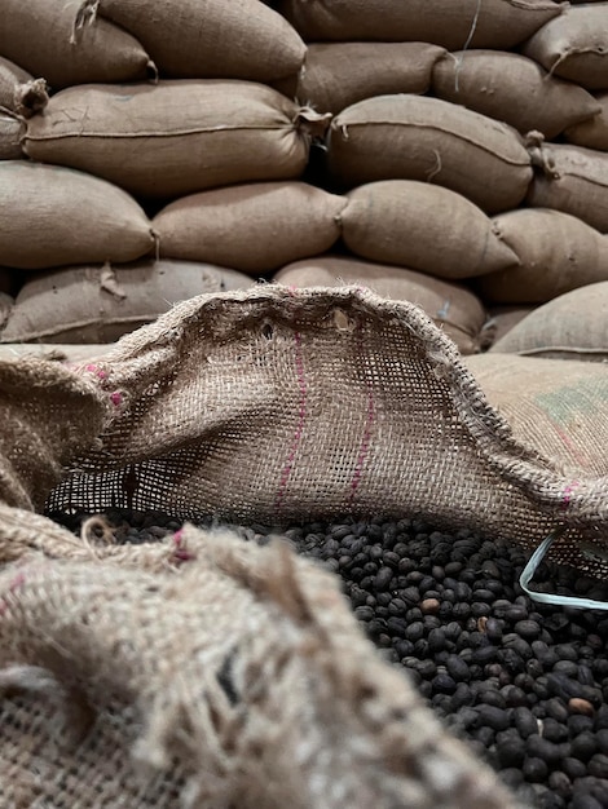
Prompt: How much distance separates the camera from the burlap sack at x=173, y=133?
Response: Around 3.03 m.

